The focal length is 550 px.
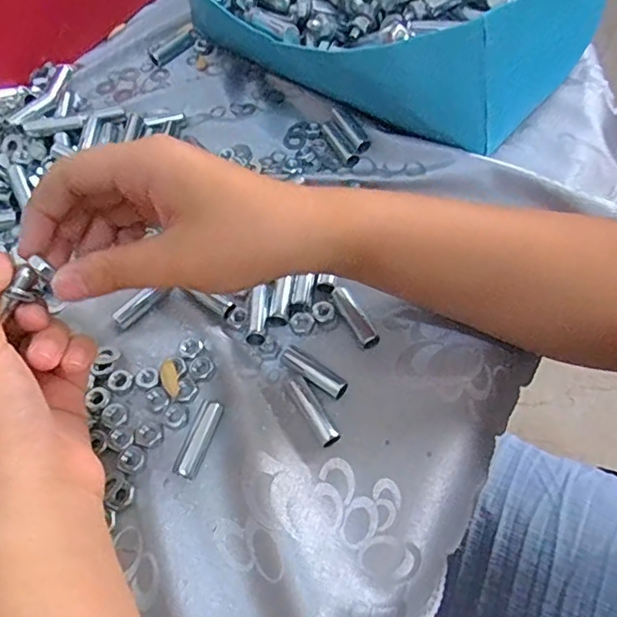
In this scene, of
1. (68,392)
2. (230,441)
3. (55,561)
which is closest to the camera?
(55,561)

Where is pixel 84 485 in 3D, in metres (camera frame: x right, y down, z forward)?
(-0.087, 0.069, 0.214)

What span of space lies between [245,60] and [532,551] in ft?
1.449

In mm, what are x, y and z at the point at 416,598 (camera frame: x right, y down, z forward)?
(49, 132, 251)

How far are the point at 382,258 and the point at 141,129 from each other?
242 millimetres

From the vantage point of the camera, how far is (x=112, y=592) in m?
0.205

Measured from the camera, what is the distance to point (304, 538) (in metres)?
0.251

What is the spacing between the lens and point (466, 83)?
0.330 metres

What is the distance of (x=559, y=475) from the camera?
45.1 cm

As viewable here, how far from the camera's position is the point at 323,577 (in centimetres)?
24.3

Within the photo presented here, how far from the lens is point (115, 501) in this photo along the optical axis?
0.270 metres

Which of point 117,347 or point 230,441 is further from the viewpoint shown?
point 117,347

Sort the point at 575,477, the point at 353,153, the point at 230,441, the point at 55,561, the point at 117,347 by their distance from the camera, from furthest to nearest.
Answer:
1. the point at 575,477
2. the point at 353,153
3. the point at 117,347
4. the point at 230,441
5. the point at 55,561

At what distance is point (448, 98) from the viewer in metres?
0.340

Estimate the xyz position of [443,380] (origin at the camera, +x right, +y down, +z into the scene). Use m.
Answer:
(0.072, 0.039, 0.296)

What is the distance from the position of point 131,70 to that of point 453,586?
19.41 inches

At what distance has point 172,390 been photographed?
297 mm

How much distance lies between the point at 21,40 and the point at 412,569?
483 mm

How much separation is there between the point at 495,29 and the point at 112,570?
33.2cm

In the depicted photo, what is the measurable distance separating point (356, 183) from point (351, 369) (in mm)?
133

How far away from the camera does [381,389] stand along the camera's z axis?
0.971 feet

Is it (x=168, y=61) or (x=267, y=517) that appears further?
(x=168, y=61)

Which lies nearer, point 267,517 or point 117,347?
point 267,517
